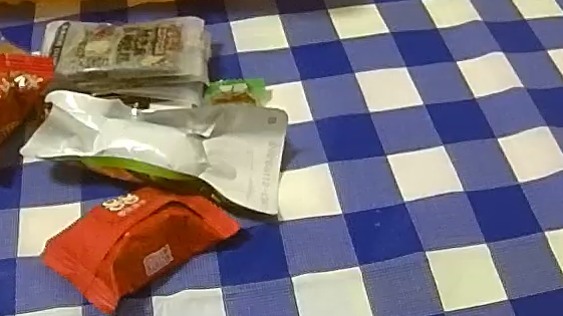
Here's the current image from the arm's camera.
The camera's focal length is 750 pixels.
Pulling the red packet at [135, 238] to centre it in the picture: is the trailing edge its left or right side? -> Left.
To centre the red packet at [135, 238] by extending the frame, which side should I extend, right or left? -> Left.
